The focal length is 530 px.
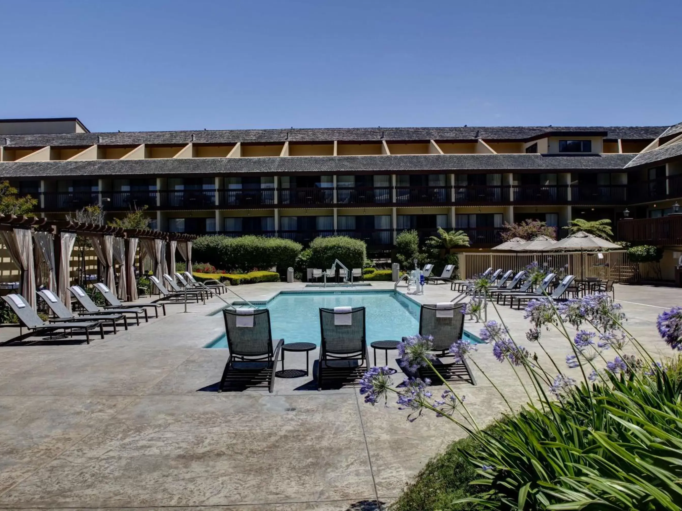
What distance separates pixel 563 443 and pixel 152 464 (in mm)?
3438

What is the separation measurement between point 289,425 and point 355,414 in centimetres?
77

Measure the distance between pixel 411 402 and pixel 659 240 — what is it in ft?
90.0

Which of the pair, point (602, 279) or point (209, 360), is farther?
point (602, 279)

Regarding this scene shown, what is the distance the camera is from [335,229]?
34781mm

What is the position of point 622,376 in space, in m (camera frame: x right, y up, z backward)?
(1.72, -0.74, -3.20)

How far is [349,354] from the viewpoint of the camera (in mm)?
7586

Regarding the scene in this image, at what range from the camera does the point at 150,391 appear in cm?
677

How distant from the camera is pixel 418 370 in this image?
708cm

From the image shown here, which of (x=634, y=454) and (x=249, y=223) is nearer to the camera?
(x=634, y=454)

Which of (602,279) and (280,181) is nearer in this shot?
(602,279)

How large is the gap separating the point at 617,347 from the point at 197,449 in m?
3.59

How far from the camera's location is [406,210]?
36249mm

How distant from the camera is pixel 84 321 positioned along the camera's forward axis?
11.2 meters

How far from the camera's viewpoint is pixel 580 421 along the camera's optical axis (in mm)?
3181

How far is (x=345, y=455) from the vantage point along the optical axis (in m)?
4.59

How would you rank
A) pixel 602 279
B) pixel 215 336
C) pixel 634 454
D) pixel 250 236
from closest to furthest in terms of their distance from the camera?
pixel 634 454, pixel 215 336, pixel 602 279, pixel 250 236

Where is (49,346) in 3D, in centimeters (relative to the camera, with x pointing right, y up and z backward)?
(-568, -178, -1025)

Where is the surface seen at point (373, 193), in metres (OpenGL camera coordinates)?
(2.14, 4.10, -34.94)

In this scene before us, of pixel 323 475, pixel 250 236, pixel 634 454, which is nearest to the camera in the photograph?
pixel 634 454

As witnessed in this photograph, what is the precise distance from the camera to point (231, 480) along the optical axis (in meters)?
4.11

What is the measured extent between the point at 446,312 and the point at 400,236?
24.9 metres

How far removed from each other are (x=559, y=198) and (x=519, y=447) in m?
34.9
